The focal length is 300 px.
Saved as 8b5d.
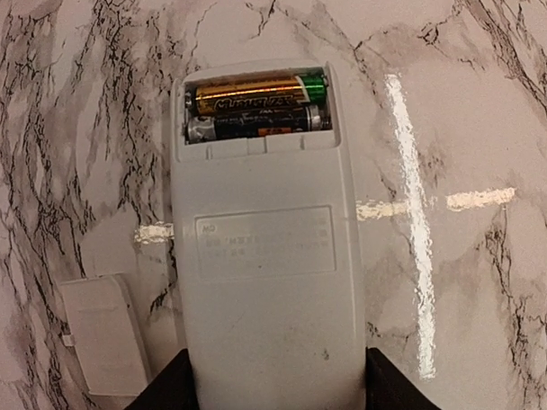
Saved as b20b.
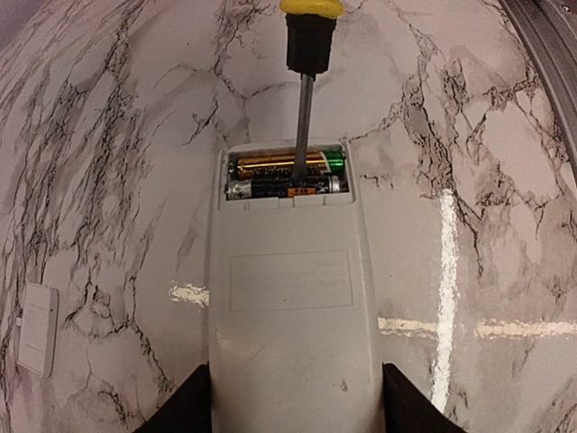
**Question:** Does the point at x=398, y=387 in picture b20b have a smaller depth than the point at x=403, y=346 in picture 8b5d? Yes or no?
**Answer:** yes

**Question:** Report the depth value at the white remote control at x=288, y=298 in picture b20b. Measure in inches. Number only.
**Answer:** 4

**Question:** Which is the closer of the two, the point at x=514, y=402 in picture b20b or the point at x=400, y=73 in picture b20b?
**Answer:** point at x=514, y=402 in picture b20b

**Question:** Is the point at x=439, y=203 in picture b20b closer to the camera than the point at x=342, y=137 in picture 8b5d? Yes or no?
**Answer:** no

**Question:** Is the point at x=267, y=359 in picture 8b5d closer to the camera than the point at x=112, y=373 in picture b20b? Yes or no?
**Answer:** yes

